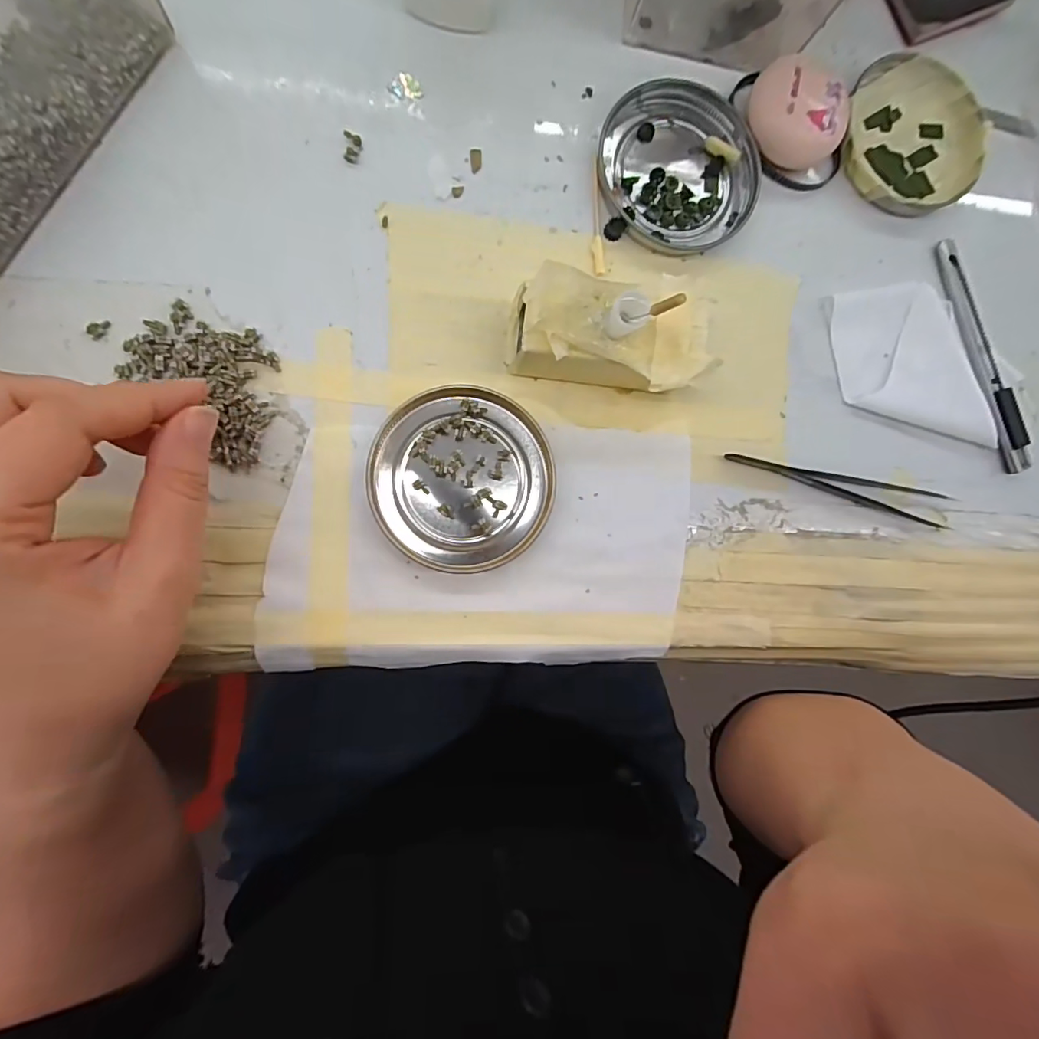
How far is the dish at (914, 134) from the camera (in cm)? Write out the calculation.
Edges: (912, 52), (912, 217)
True span across the line of sight ≈ 8.5 cm
Apparent span = 217 - 52 = 165 px
Focal length ≈ 520 px
Depth = focal length × true span / apparent span = 520 × 8.5 / 165 = 26.8 cm
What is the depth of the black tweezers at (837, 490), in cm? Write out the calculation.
Edges: (725, 460), (945, 526)
True span across the line of sight ≈ 11.5 cm
Apparent span = √((945 - 725)² + (526 - 460)²) = 230 px
Depth = focal length × true span / apparent span = 520 × 11.5 / 230 = 26.0 cm
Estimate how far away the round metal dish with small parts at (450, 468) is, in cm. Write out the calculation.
Edges: (366, 478), (555, 478)
True span across the line of sight ≈ 8.3 cm
Apparent span = 555 - 366 = 189 px
Depth = focal length × true span / apparent span = 520 × 8.3 / 189 = 22.8 cm
